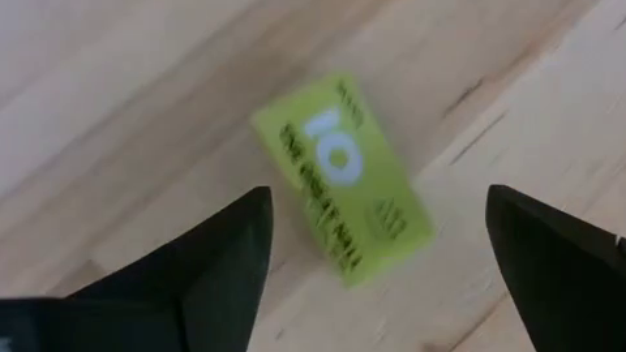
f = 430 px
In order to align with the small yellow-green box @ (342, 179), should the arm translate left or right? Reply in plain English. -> Relative to my fingers, the small yellow-green box @ (342, 179) is on my left.
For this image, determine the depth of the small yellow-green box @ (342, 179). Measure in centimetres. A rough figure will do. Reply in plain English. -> Measured from the camera, the small yellow-green box @ (342, 179) is 11 cm away.
